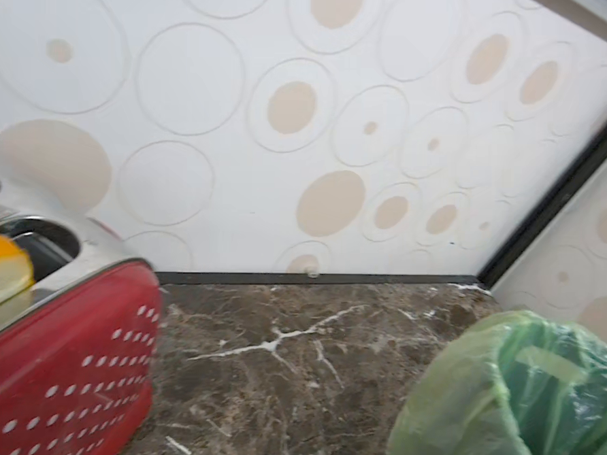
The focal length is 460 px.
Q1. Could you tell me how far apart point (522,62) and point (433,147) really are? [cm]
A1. About 14.3 cm apart.

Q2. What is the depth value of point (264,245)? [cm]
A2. I'd estimate 63.5 cm.

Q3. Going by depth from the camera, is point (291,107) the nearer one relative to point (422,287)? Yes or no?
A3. yes

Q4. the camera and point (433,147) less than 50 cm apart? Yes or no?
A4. no

